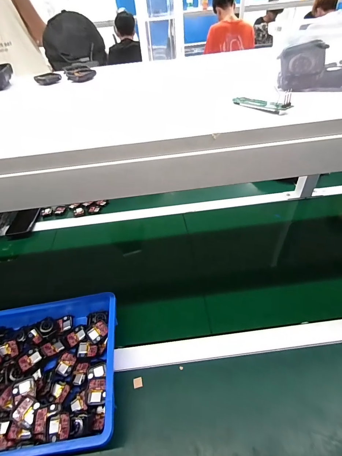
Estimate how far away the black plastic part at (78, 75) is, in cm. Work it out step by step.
Edge pixels: (64, 73), (96, 71)
Physical span ≈ 5.6 cm
Span in the image = √((96 - 64)² + (73 - 71)²) = 32 px
Focal length ≈ 250 px
Distance = focal length · physical span / span in the image = 250 · 5.6 / 32 = 43.8 cm
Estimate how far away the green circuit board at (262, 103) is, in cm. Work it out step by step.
Edge pixels: (233, 103), (291, 95)
Physical span ≈ 6.2 cm
Span in the image = √((291 - 233)² + (103 - 95)²) = 59 px
Distance = focal length · physical span / span in the image = 250 · 6.2 / 59 = 26.3 cm
